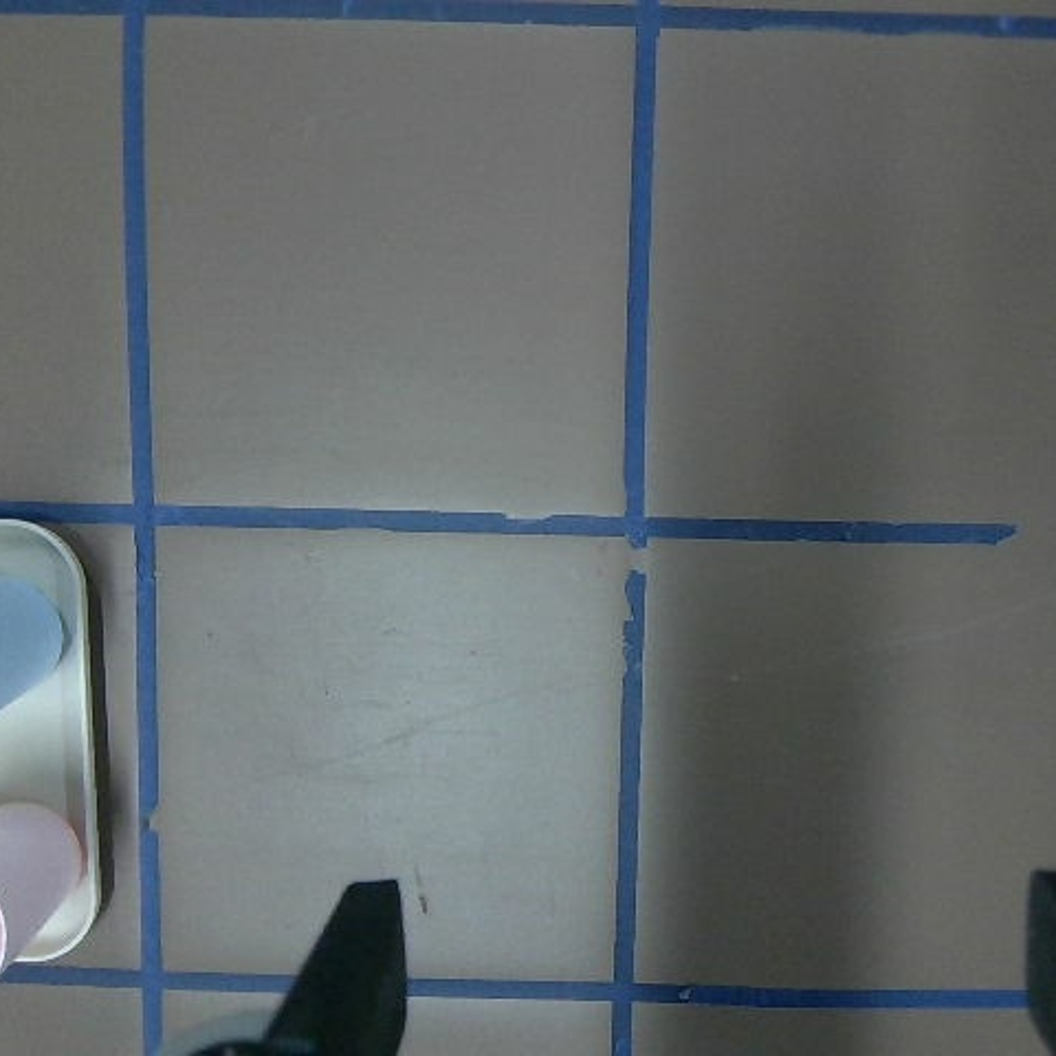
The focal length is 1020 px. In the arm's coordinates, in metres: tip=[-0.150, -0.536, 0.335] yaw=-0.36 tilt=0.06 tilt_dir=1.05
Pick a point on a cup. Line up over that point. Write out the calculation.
Cup: at (1, 867)
Spot straight below the gripper: (656, 610)
Offset right in the image ≈ -0.288 m
Offset up in the image ≈ -0.097 m
Image right, in the arm's axes = (cos(yaw), sin(yaw)) = (cos(-0.36), sin(-0.36)) = (0.936, -0.352)
Image up, in the arm's axes = (-sin(yaw), cos(yaw)) = (0.352, 0.936)
Move = offset right × image right + offset up × image up = -0.288 × (0.936, -0.352) + (-0.097) × (0.352, 0.936) = (-0.304, 0.011) m
New position = tip + move = (-0.150, -0.536) + (-0.304, 0.011) = (-0.454, -0.525) m
Length of the move = √((-0.304)² + 0.011²) = 0.304 m
Lined up before moving (within 0.02 m)? 0.304 ≥ 0.02, so no
